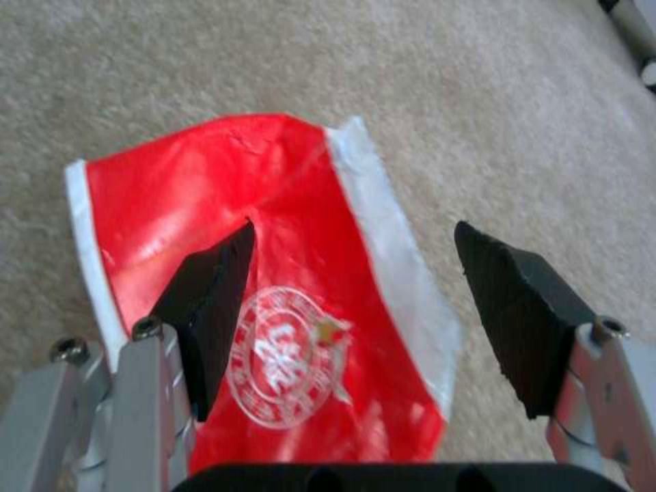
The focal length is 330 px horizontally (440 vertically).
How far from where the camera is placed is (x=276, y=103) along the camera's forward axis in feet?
0.697

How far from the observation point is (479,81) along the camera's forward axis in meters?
0.355

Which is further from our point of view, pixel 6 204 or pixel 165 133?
pixel 165 133

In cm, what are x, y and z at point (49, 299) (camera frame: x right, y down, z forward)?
(-10.7, 1.6, 12.5)

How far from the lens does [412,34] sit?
32.6cm

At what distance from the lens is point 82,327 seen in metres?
0.125

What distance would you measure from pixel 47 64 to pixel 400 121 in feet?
0.719

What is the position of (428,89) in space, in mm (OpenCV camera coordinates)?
(90, -106, 303)

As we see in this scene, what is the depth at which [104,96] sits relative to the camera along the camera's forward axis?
0.163 meters

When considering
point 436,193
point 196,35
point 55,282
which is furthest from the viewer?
point 436,193

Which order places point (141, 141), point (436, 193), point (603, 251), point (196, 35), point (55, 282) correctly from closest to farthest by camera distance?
point (55, 282) < point (141, 141) < point (196, 35) < point (436, 193) < point (603, 251)

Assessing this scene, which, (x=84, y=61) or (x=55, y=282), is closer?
(x=55, y=282)

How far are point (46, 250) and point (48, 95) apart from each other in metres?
0.060

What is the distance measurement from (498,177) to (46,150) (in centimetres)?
32.0

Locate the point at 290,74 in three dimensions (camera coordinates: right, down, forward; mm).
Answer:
(-27, -88, 228)

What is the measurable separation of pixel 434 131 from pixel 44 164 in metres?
0.259

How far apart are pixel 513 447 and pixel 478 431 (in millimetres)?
28

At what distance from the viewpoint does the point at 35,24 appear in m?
0.160

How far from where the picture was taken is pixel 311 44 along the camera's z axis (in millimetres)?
250

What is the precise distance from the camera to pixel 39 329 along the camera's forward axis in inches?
4.73

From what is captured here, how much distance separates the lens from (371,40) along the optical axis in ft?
0.946
